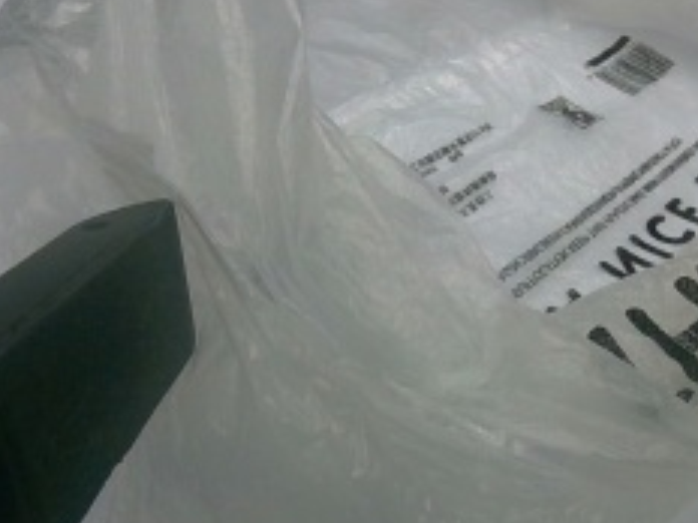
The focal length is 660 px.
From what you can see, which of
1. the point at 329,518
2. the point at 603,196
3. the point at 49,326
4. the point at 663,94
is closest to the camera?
the point at 49,326

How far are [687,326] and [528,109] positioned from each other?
0.413 ft

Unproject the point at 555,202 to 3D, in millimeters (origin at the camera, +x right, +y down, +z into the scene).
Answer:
(69, -20, 210)

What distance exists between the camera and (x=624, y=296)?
14.8 centimetres

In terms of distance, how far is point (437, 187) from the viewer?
0.213m

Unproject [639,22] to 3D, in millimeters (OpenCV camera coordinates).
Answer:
(132, -109, 278)

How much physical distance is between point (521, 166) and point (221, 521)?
155 mm

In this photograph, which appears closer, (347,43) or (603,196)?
(603,196)

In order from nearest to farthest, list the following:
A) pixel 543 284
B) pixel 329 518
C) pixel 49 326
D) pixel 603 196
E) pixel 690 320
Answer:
pixel 49 326, pixel 329 518, pixel 690 320, pixel 543 284, pixel 603 196

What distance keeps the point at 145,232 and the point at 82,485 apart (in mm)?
29

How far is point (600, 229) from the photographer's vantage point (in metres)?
0.202

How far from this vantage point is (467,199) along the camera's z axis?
0.688 feet

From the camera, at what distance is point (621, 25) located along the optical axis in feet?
0.914

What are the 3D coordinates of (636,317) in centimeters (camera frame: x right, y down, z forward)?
(6.6, 1.3, 14.3)

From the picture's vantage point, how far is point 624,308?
0.475 feet

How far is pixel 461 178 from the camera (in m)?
0.216

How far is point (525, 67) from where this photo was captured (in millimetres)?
259

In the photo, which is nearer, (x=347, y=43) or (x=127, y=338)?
(x=127, y=338)

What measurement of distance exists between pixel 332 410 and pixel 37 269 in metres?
0.048

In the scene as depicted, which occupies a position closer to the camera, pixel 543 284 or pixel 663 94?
pixel 543 284

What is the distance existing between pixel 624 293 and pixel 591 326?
1.7 cm

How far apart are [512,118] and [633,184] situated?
51 mm

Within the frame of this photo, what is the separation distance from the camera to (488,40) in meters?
0.271
